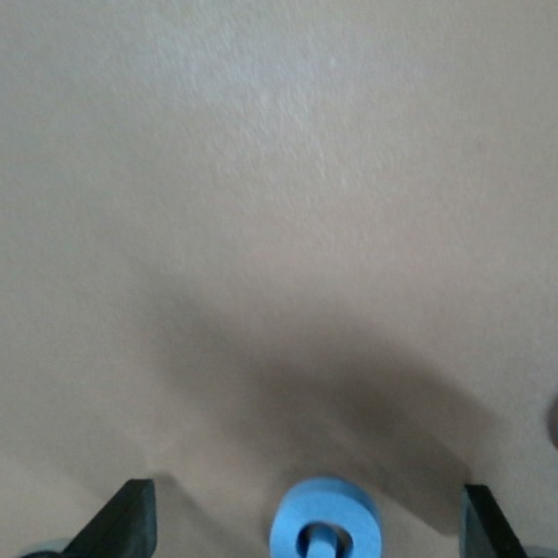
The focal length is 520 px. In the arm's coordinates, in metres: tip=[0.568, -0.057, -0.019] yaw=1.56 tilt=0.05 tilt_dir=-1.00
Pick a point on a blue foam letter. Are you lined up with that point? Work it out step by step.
Blue foam letter: pixel (305, 547)
Where the gripper would land: (308, 508)
Offset right in the picture: about 0.000 m
Offset up in the picture: about -0.005 m
Picture right, in the arm's axes = (cos(yaw), sin(yaw)) = (cos(1.56), sin(1.56)) = (0.011, 1.000)
Picture up, in the arm's axes = (-sin(yaw), cos(yaw)) = (-1.000, 0.011)
Move = offset right * picture right + offset up * picture up = 0.000 * (0.011, 1.000) + (-0.005) * (-1.000, 0.011) = (0.005, 0.000) m
New position = tip + move = (0.568, -0.057) + (0.005, 0.000) = (0.573, -0.057) m
Length of the move = sqrt(0.005^2 + 0.000^2) = 0.005 m
Lined up (within 0.02 m)? 0.005 < 0.02, so yes
